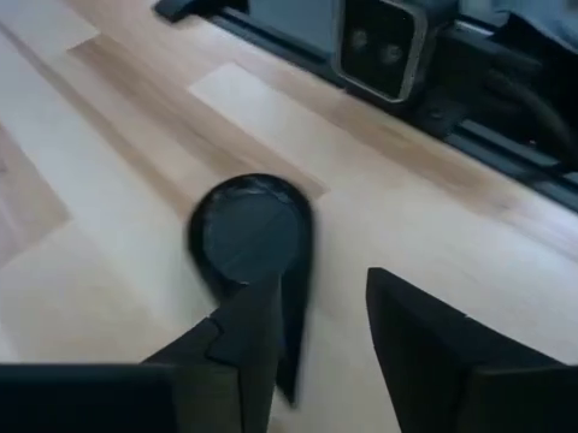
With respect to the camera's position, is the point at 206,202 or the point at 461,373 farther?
the point at 206,202

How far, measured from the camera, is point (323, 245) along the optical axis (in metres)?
0.15

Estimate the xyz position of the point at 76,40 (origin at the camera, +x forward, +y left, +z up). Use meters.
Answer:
(0.270, 0.147, 0.122)

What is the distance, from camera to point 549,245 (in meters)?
0.15

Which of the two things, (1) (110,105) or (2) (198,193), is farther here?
(1) (110,105)

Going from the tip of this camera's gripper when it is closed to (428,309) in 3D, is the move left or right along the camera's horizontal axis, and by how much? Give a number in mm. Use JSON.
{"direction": "right", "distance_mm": 17}

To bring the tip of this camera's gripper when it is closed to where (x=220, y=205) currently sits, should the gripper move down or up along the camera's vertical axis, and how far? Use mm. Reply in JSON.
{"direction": "up", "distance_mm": 25}

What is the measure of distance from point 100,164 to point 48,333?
8.6 centimetres

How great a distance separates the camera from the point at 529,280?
13.9cm

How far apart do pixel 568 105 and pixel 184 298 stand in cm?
17.8

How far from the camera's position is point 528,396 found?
0.148ft

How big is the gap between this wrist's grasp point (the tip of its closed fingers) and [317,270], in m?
0.04

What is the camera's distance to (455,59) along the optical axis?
6.32 inches

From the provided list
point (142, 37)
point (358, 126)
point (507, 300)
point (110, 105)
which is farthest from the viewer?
point (142, 37)

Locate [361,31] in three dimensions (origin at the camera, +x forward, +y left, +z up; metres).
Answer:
(0.173, -0.032, 0.082)

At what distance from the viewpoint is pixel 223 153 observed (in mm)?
190

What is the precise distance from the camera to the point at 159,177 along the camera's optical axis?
185 mm

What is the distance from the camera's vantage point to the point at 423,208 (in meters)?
0.16

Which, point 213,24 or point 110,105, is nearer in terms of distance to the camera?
point 110,105

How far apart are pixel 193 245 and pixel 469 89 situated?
133 millimetres

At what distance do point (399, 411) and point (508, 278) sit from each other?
0.08 m

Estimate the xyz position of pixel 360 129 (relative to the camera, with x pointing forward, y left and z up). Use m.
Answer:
(0.191, -0.035, 0.043)

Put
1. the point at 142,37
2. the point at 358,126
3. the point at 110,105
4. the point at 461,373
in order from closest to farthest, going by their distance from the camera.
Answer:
the point at 461,373 → the point at 358,126 → the point at 110,105 → the point at 142,37

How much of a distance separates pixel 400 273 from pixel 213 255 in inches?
2.74

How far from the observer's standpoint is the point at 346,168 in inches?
6.97

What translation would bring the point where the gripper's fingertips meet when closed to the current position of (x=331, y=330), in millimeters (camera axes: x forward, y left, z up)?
(26, -4, -19)

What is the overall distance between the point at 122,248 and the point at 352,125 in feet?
0.40
